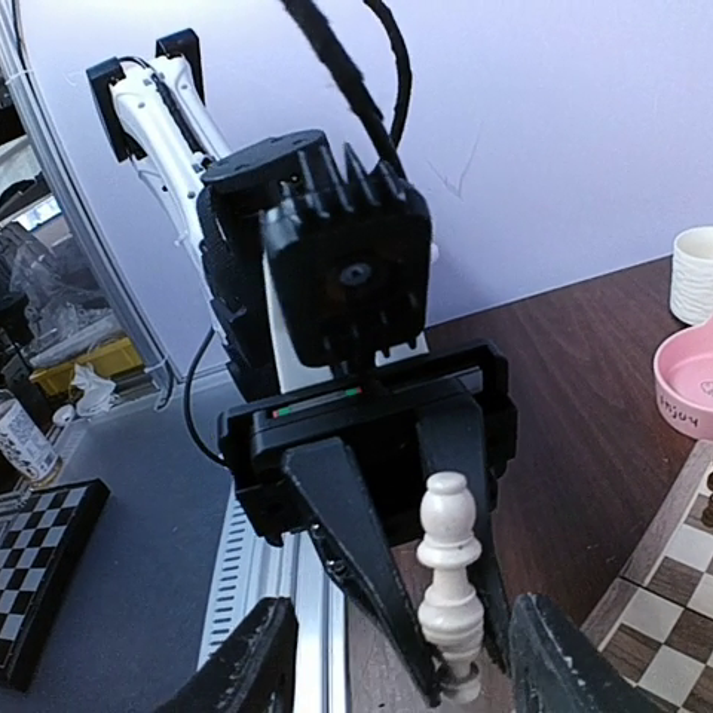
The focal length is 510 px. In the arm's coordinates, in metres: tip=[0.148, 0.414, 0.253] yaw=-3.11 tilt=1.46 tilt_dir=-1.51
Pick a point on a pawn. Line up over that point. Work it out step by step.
Pawn: at (450, 609)
Where the gripper would land: (437, 673)
Error right in the image ≈ 0.006 m
Error up in the image ≈ 0.010 m
Image right, in the arm's axes = (cos(yaw), sin(yaw)) = (cos(-3.11), sin(-3.11)) = (-1.000, -0.032)
Image up, in the arm's axes = (-sin(yaw), cos(yaw)) = (0.032, -1.000)
Move = error right * image right + error up * image up = 0.006 * (-1.000, -0.032) + 0.010 * (0.032, -1.000) = (-0.006, -0.010) m
Target = tip + move = (0.148, 0.414) + (-0.006, -0.010) = (0.142, 0.404) m
Distance to move = sqrt((-0.006)^2 + (-0.010)^2) = 0.012 m
Lined up already (within 0.02 m)? 0.012 < 0.02, so yes
